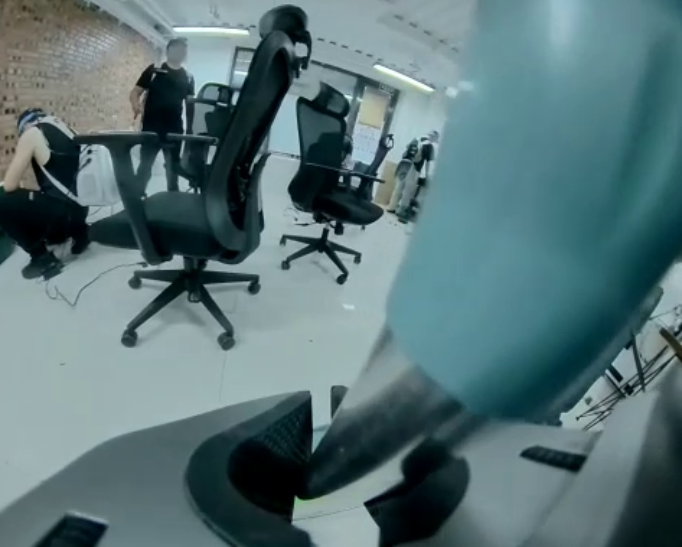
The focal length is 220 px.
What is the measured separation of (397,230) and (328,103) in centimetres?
217.6

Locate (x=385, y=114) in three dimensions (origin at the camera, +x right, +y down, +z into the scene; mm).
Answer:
(1033, -3492, 4222)

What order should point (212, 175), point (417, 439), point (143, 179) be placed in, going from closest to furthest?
point (417, 439)
point (212, 175)
point (143, 179)

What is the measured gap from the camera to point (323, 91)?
3.821 feet

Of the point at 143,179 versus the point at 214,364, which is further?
the point at 143,179

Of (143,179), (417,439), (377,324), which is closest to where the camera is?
(417,439)

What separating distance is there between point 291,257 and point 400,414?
135.4 cm

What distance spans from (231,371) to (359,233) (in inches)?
83.37

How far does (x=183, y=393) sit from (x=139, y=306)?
519 mm

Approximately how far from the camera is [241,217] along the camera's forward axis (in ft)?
2.233

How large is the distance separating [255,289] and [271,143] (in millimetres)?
4055

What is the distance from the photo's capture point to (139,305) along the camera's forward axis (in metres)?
0.757

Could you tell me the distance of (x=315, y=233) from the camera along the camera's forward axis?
202.2 centimetres

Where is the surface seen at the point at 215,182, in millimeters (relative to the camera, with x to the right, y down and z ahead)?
(-330, -248, 506)

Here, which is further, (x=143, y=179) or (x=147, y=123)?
(x=143, y=179)

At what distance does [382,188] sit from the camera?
15.926ft

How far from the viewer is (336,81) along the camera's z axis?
11.978 feet

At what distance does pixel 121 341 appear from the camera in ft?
1.830

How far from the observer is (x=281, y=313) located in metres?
1.024

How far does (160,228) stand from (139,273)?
0.550m

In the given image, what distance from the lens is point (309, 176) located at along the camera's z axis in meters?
1.178

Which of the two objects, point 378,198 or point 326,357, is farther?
point 378,198

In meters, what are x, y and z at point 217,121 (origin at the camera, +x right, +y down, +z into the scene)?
(-1.003, -1.284, 1.447)
